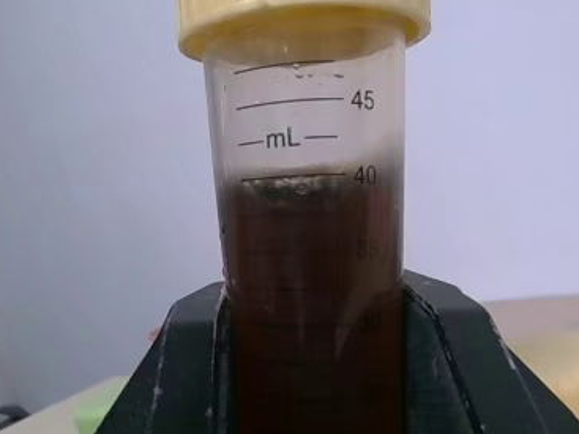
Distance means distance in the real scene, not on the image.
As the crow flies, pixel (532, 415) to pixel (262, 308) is 3 cm.
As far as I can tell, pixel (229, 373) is 7 cm from the camera.
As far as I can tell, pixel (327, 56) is 7 cm from the camera.
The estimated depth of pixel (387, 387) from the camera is 8 cm.
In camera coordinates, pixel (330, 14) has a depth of 7 cm.
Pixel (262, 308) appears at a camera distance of 8 cm.
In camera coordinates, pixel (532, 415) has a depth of 6 cm.
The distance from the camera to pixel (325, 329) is 8 cm.
